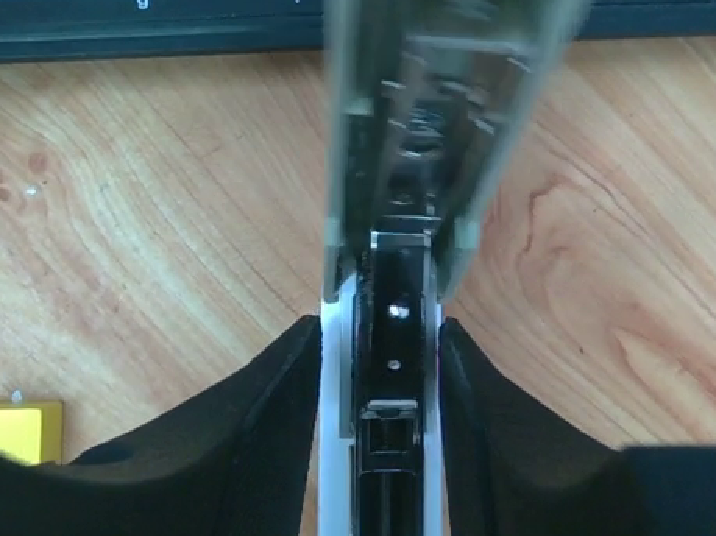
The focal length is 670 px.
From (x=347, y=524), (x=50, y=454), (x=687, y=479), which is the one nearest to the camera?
(x=687, y=479)

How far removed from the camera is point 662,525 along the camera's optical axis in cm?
3.2

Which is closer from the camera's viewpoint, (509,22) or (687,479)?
(687,479)

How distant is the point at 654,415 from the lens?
17.8 centimetres

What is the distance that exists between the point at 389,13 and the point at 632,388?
0.138 metres

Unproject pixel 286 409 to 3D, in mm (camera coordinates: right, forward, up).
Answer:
(-11, 111, -23)

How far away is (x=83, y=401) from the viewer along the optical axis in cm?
17.2

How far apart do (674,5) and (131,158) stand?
0.470 ft

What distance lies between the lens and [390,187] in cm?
11.4

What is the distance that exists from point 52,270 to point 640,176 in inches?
6.17

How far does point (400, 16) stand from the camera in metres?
0.077

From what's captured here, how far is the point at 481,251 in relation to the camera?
0.178 m

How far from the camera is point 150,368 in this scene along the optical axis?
0.567 ft

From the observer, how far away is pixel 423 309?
0.135 m

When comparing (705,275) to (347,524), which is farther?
(705,275)

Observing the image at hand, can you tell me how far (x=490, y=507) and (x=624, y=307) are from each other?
0.418 feet

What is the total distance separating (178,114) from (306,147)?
0.111ft

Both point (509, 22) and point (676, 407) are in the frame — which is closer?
point (509, 22)

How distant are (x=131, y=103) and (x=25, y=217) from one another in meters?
0.039

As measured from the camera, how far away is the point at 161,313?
17.3cm

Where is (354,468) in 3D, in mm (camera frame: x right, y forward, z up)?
(0, 142, -42)

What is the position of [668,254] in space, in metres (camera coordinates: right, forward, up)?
(0.086, 0.180, 0.004)

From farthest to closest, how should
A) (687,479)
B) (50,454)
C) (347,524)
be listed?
1. (50,454)
2. (347,524)
3. (687,479)
